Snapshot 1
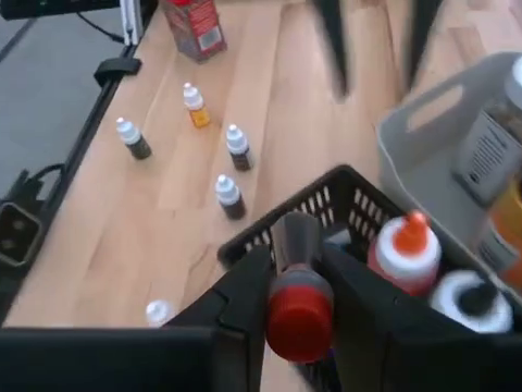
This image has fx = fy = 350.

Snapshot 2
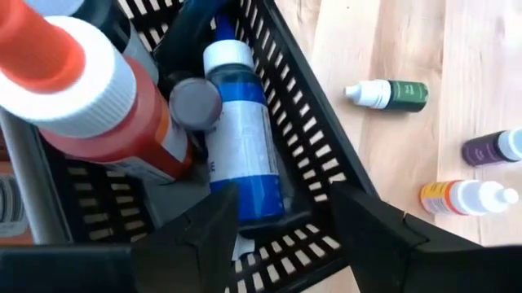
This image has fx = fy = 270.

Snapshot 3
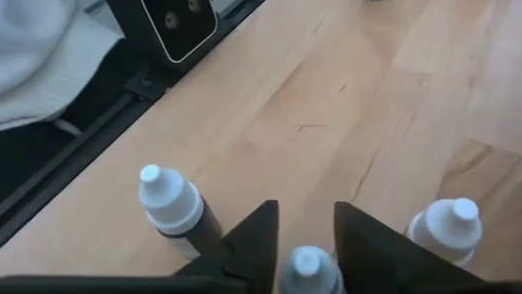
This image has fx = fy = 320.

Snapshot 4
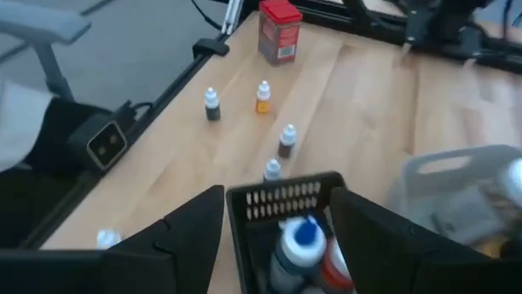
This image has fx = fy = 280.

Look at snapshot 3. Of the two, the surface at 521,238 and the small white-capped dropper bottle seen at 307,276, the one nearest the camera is the small white-capped dropper bottle seen at 307,276.
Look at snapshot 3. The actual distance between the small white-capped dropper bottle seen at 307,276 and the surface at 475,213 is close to 4.4 cm.
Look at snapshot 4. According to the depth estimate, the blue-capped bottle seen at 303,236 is 18.0 cm from the camera.
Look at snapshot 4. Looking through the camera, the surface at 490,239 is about 22.8 cm away.
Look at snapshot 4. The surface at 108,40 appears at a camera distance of 183.8 cm.
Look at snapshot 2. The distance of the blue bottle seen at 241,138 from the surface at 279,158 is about 4.2 cm.
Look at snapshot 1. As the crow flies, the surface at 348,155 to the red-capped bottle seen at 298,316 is 26.1 cm.
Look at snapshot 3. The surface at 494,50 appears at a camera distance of 17.3 cm.
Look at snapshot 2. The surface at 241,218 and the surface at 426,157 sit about 12.8 cm from each other.
